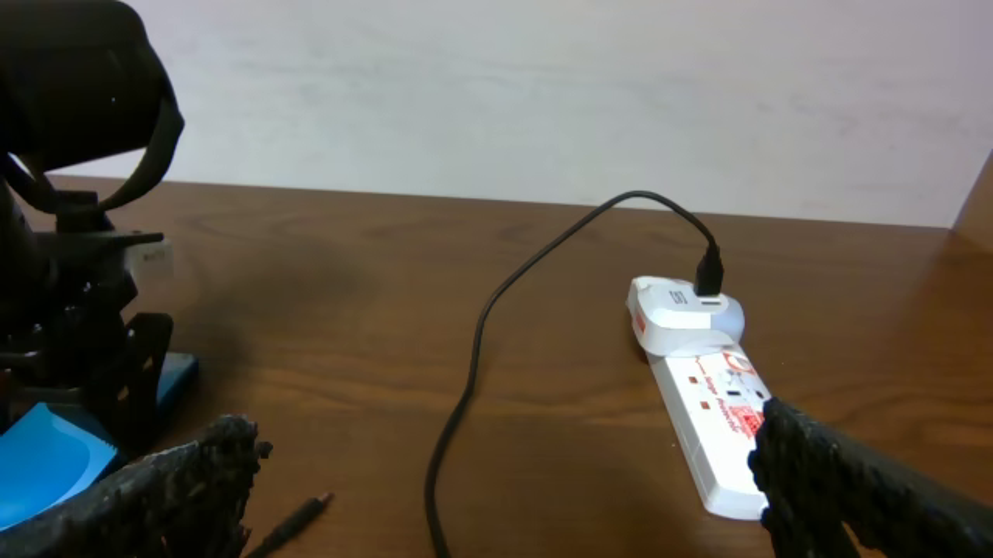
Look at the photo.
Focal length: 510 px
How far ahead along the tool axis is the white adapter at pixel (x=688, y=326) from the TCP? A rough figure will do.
~22 cm
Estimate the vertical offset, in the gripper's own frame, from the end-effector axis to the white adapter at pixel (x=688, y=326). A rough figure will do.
down: 10 cm
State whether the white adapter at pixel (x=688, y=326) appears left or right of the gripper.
right
